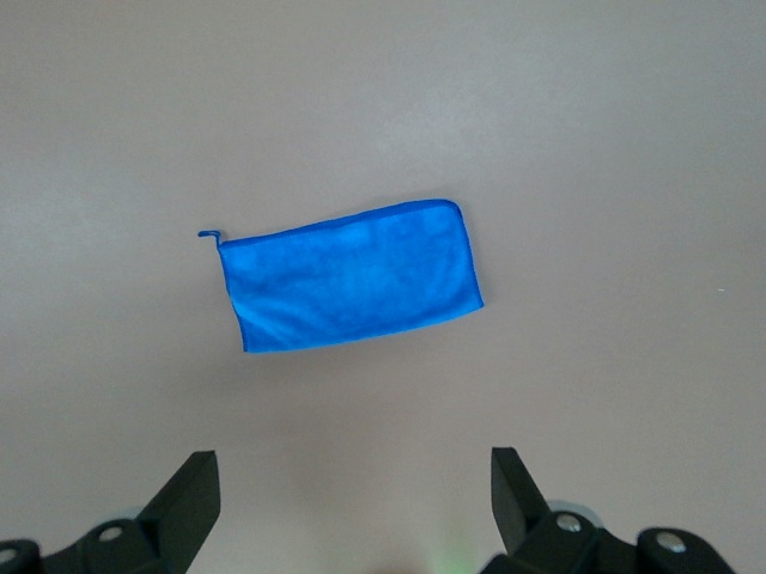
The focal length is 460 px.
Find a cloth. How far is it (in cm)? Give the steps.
Pixel: (387, 269)
Edge pixels: (229, 293), (472, 258)
Apparent span = √((472 − 229)² + (293 − 258)²) = 246 px
Real span ≈ 29.8 cm
Depth = focal length × real span / apparent span = 460 × 29.8 / 246 = 55.7 cm
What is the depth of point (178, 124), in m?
0.531
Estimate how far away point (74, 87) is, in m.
0.525
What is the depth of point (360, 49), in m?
0.511
